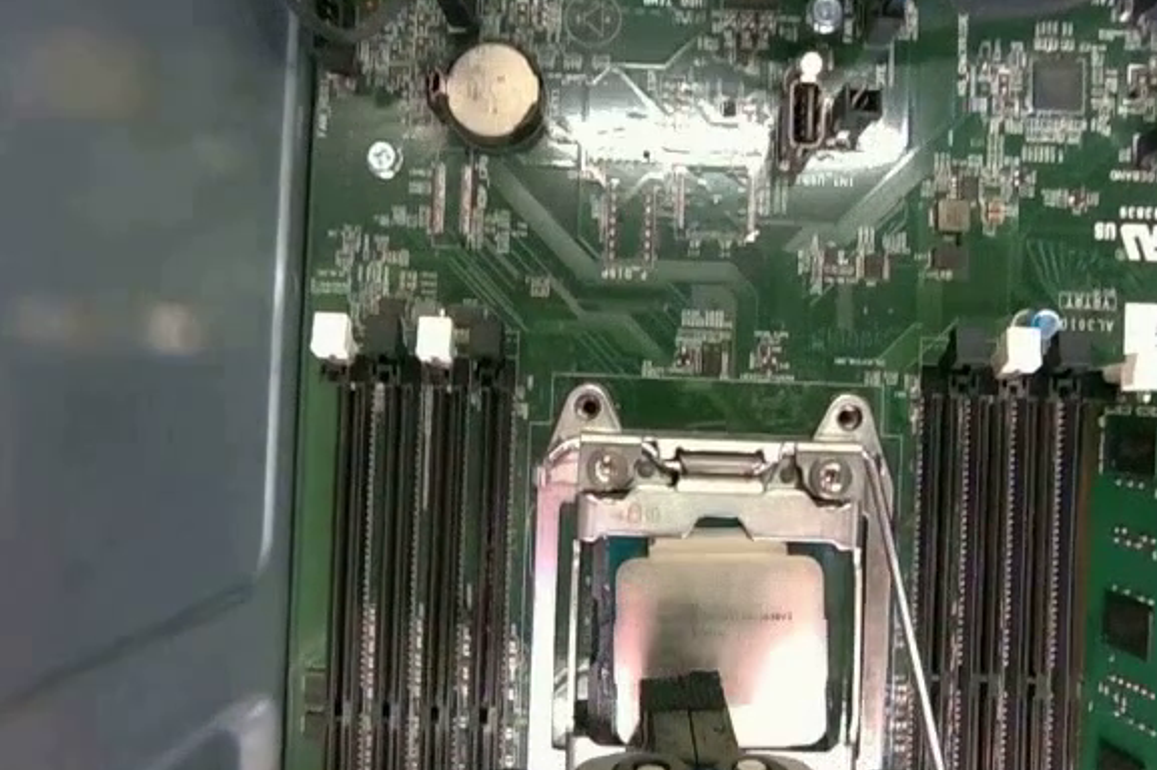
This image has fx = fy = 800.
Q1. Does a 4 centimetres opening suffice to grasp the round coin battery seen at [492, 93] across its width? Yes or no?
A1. yes

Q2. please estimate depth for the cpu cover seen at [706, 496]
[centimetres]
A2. 16.4 centimetres

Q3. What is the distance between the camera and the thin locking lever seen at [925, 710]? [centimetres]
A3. 16.7 centimetres

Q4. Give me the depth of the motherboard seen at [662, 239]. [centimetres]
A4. 17.2 centimetres

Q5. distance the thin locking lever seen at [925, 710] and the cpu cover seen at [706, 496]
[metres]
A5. 0.066 metres

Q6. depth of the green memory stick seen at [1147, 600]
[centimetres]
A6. 14.8 centimetres

